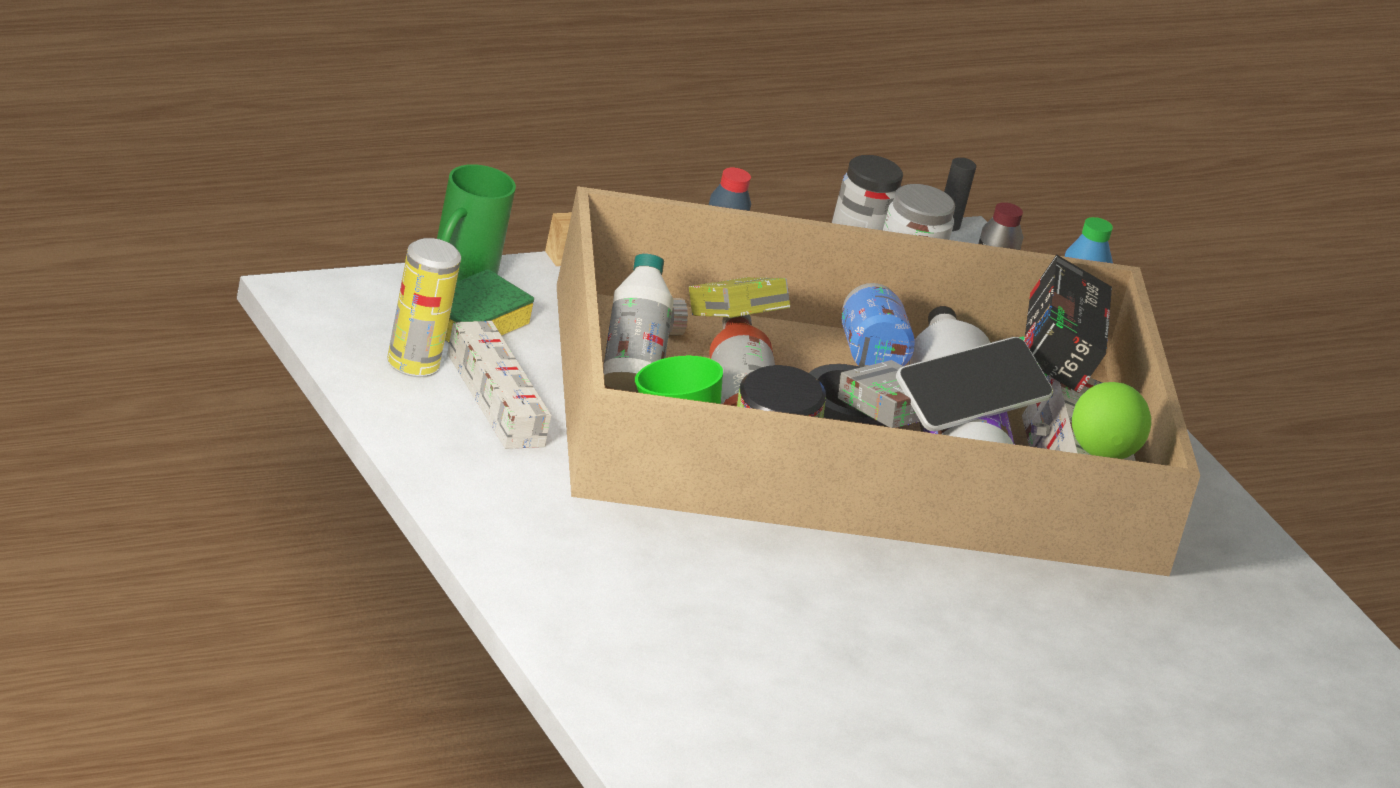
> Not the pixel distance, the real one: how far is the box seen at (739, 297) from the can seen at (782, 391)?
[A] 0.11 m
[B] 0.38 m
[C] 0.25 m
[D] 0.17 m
D
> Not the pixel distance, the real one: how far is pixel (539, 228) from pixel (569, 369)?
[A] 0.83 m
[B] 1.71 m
B
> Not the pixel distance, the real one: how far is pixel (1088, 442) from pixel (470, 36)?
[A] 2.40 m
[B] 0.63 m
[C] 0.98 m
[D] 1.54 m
A
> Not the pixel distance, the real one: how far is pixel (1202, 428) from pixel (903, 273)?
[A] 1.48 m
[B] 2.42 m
A
